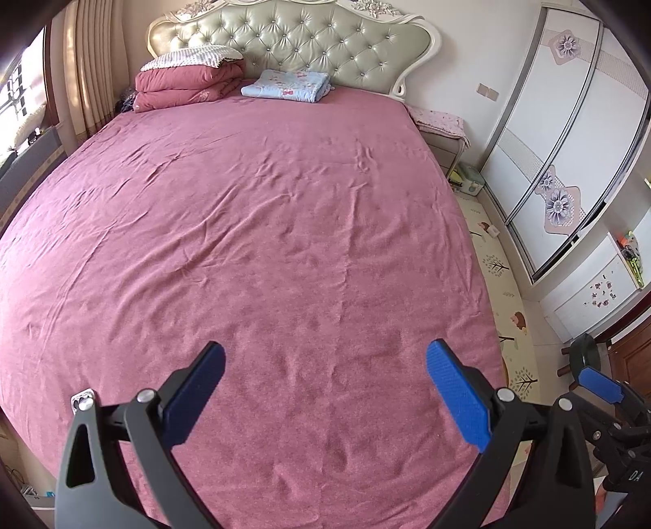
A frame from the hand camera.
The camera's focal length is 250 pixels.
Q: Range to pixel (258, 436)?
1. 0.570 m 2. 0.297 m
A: 2
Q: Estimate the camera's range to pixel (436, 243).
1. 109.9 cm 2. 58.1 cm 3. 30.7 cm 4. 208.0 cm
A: 2
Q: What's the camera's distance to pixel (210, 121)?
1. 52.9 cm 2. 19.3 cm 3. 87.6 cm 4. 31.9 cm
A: 3
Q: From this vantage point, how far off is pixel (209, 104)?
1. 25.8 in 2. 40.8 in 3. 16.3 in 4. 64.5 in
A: 2
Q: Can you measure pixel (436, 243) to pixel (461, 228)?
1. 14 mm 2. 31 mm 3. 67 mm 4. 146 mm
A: 4
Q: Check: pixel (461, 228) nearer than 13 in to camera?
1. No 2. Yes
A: 1
